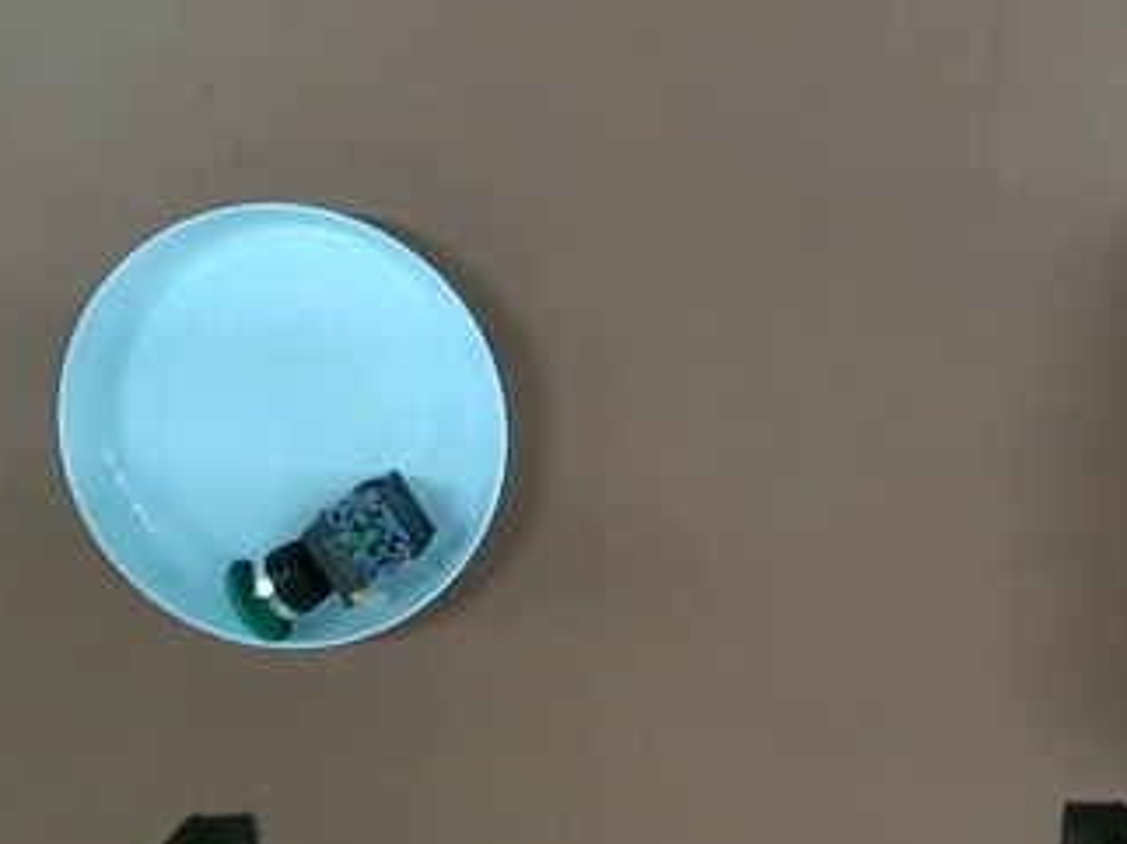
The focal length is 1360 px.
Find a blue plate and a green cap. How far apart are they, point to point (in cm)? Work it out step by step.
Blue plate: pixel (257, 362), depth ≈ 56.2 cm
Green cap: pixel (344, 548), depth ≈ 54.3 cm
Offset in the image plane ≈ 8.5 cm
Depth offset = 56.2 − 54.3 = 1.9 cm
Distance = √(offset in the image plane² + depth offset²) = √(8.5² + 1.9²) = 8.7 cm
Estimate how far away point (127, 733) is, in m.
0.589
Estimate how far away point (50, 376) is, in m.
0.569
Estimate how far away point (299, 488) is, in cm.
56.9
